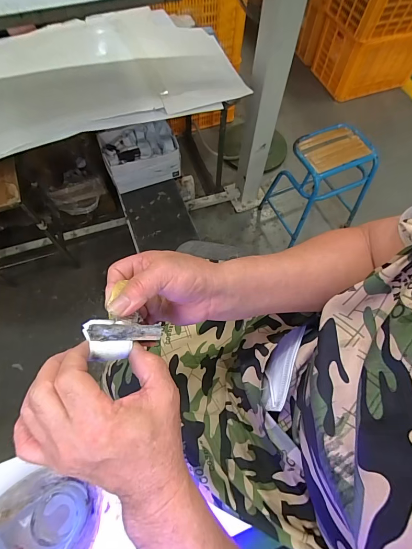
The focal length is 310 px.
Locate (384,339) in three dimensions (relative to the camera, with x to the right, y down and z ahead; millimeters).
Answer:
(134, 48, 232)

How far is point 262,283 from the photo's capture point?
338 millimetres

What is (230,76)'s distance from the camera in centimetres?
112.1

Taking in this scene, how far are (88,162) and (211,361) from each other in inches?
59.84

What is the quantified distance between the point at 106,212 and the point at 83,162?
1.043ft

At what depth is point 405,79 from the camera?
77.79 inches

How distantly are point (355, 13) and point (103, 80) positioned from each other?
1.351 metres

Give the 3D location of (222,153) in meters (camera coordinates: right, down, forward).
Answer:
(0.094, -0.689, 1.761)

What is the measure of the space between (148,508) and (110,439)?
2.63 inches

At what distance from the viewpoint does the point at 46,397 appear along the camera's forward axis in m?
0.229

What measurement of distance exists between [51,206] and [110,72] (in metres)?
0.643

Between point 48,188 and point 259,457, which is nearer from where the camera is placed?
point 259,457

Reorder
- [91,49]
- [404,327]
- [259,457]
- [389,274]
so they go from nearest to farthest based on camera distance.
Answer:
[404,327]
[389,274]
[259,457]
[91,49]

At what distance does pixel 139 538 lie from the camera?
23.3 centimetres

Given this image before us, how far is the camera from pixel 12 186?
1.025 m

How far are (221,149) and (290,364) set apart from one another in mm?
1570

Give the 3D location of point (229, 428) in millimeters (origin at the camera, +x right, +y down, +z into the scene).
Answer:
(34, 221, 443)

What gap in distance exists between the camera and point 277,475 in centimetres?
38.7

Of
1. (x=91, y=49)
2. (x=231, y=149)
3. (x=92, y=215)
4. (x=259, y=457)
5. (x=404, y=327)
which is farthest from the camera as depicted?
(x=231, y=149)

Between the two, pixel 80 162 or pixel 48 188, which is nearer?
pixel 48 188

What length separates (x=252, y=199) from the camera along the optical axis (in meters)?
1.683

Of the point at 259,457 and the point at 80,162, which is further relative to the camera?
the point at 80,162

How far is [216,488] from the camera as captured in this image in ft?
1.405
